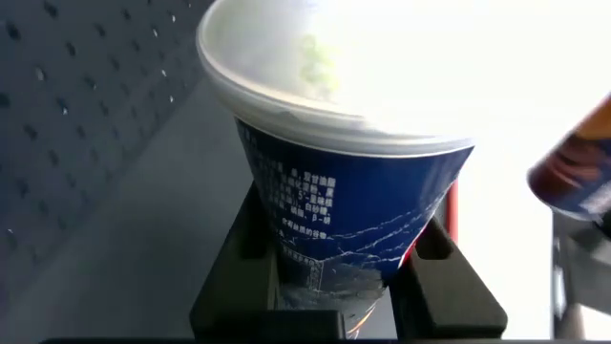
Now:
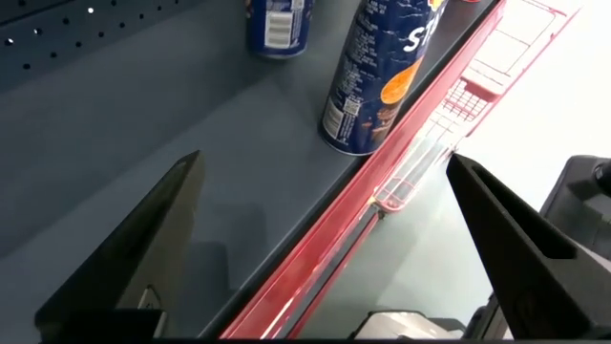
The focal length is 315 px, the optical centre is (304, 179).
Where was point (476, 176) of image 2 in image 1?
on the gripper
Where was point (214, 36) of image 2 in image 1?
[139, 264]
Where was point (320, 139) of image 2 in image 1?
out of view
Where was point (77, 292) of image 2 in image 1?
on the gripper
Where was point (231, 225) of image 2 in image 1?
out of view
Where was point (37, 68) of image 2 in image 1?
out of view
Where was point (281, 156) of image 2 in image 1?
out of view
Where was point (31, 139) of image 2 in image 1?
out of view
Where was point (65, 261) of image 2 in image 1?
out of view
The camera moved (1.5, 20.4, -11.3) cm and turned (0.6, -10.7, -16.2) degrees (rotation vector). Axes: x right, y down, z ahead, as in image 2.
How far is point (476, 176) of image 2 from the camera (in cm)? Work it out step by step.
Same point in image 1: it moves with the camera, so can't triangulate
Depth ~ 10.8 cm
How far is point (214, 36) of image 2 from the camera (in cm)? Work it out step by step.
Same point in image 1: (139, 264)
Lens distortion: small
With the camera's turn undone = (139, 264) rotated by (-0.6, 10.7, 16.2) degrees = (191, 223)
Parallax in y = 223 - 36 = 187 px
Pixels from centre = 223 - 179 = 44 px
Depth = (focal length * move down - pixels from centre * move ahead) / parallax = (315 * 20.4 - 44 * (-11.3)) / 187 = (6426 - (-497.2)) / 187 = 6923.2 / 187 = 37.0 cm
